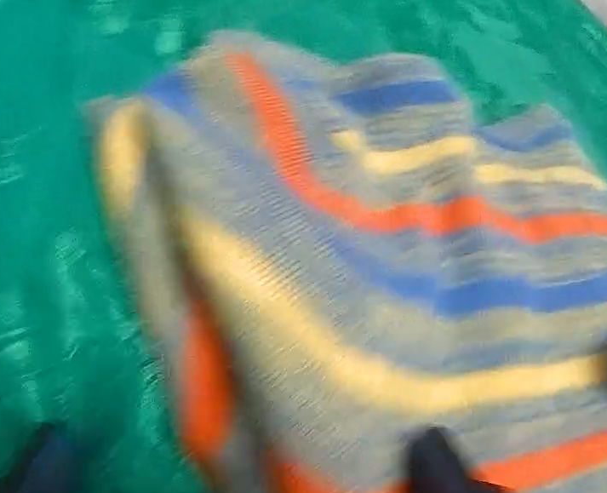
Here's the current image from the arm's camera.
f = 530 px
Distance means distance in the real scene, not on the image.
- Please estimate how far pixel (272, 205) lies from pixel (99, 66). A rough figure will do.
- ~0.09 m
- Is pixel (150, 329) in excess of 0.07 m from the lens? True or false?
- true
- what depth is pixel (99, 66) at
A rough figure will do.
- ~0.16 m
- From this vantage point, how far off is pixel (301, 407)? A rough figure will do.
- ~0.10 m
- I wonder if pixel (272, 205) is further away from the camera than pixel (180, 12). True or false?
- false
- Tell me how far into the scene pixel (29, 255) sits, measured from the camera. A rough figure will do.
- ~0.12 m
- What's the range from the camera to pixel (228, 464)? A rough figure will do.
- ~0.11 m
